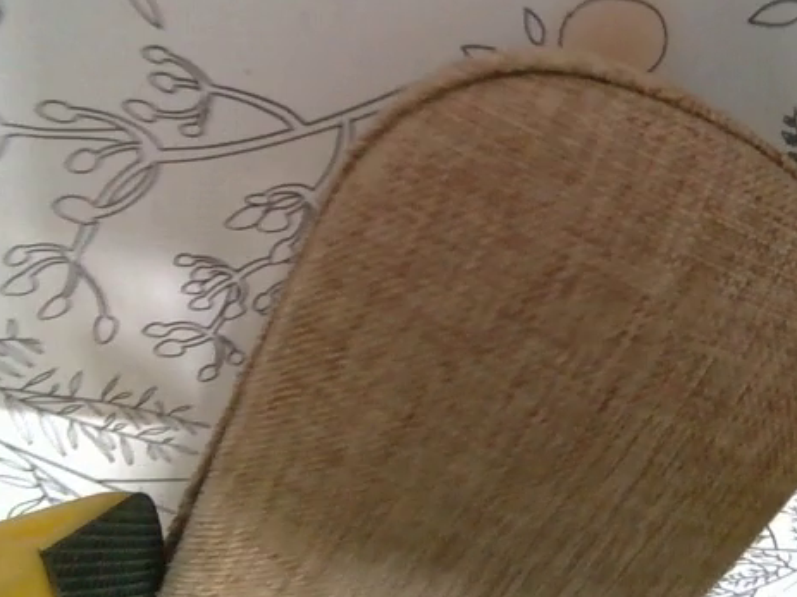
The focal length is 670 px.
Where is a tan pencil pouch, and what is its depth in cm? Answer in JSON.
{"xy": [553, 375], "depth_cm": 7.0}
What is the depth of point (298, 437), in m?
0.073
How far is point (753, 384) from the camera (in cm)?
6.9
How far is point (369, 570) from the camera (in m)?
0.078
